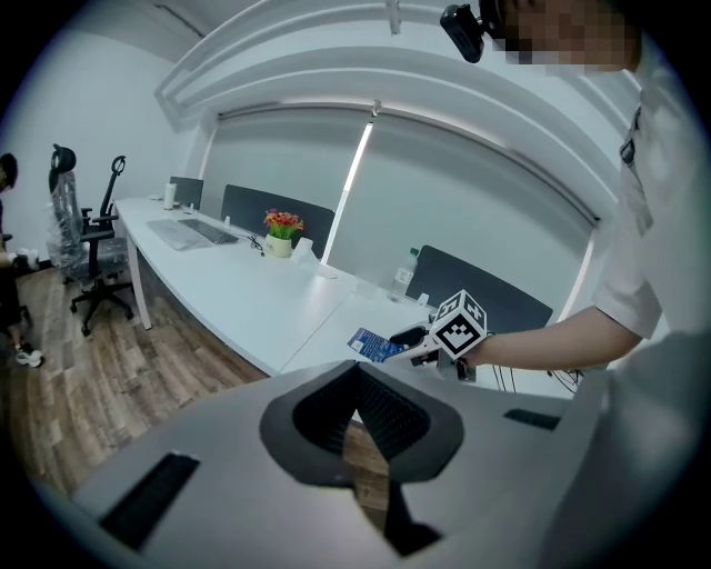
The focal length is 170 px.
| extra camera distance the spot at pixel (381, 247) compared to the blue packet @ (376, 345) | 65 cm |
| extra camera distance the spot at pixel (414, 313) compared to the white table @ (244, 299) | 26 cm |
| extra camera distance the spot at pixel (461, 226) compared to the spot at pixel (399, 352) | 55 cm |
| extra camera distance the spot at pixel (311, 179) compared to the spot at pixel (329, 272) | 30 cm |
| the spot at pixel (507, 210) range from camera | 74 cm |
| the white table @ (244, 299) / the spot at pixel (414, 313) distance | 55 cm |
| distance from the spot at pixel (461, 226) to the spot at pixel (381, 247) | 49 cm |
